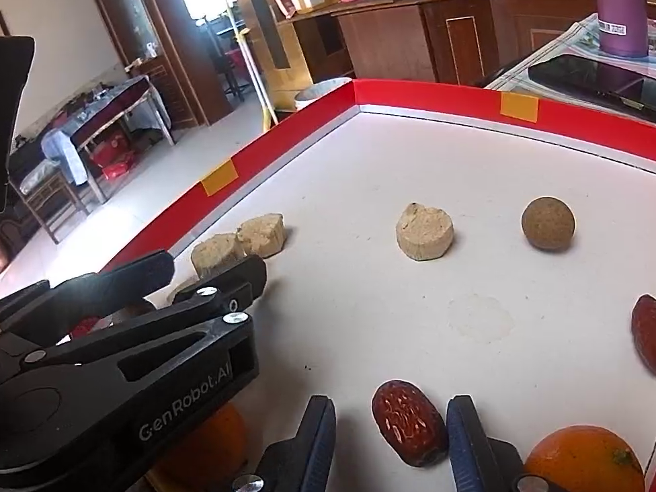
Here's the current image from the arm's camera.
Prompt: The phone at [626, 94] should sit in the middle of the final image. Adding canvas is not allowed, only trimming: which side, left or right?
A. left B. right
Response: A. left

Prompt: Sweeping a vertical line from the image's left edge toward its right, would it reach the wrinkled red date at [408, 431] before the phone at [626, 94]?
A. yes B. no
Response: A. yes

Prompt: If the arm carries something sideways from the wrinkled red date at [408, 431] to the orange at [585, 468], which direction does it move across the picture, left or right?
A. right B. left
Response: A. right

